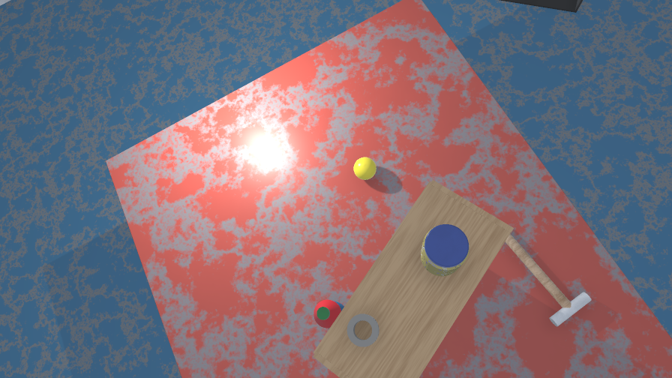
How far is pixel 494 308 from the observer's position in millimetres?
1176

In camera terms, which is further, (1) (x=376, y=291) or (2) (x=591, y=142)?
(2) (x=591, y=142)

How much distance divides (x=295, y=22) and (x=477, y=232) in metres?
1.845

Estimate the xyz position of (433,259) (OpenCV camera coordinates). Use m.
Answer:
(0.146, 0.107, 0.668)

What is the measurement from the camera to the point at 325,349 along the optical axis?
2.533 ft

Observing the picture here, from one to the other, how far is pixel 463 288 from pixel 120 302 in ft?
5.798

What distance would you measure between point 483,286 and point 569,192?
91.2cm

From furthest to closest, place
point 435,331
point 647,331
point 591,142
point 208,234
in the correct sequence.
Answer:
1. point 591,142
2. point 208,234
3. point 647,331
4. point 435,331

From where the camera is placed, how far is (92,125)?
231.7 centimetres

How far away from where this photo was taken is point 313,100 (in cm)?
143.4

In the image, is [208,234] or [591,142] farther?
[591,142]

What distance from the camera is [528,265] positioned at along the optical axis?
1174mm

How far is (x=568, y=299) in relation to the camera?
3.731 ft

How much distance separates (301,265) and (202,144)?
0.521 metres

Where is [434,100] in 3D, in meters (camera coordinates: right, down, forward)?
(0.304, -0.272, 1.370)

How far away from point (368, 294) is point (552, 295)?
62.5cm

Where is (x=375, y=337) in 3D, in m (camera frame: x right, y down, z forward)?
(0.066, 0.250, 0.747)

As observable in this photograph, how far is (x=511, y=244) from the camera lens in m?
1.194

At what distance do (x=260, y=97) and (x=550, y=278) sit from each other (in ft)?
3.345

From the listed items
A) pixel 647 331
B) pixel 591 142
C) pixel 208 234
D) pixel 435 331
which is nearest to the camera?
pixel 435 331

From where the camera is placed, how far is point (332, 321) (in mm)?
1084

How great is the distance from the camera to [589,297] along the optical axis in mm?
1125
